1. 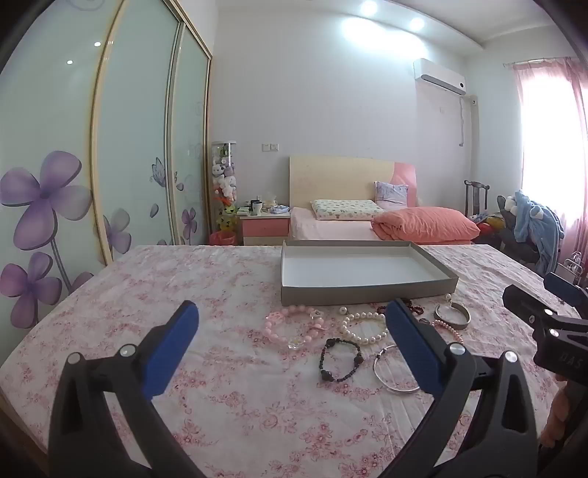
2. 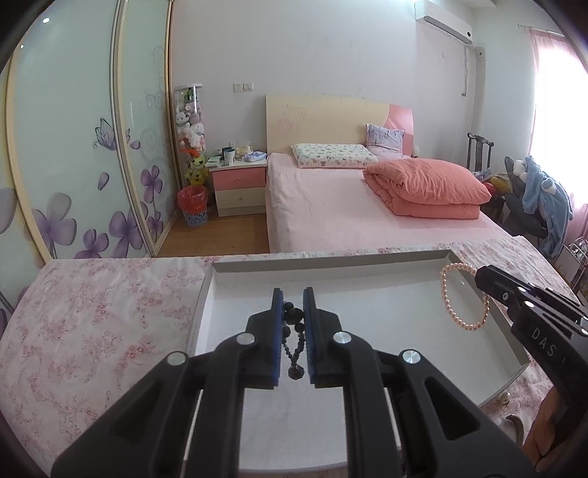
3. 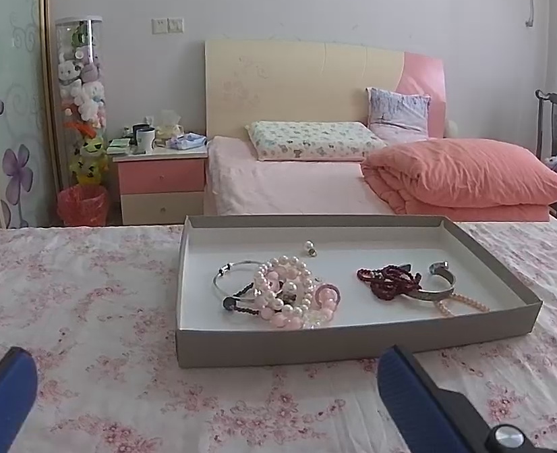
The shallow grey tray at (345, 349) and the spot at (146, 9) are 7.4 feet apart.
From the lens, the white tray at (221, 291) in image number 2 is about 0.8 feet away.
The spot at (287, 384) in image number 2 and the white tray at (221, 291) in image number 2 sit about 0.4 feet from each other.
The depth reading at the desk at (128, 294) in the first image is 1.1 feet.
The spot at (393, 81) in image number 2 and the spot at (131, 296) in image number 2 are 8.4 feet apart.
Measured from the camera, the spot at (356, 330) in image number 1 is 0.9 feet away.
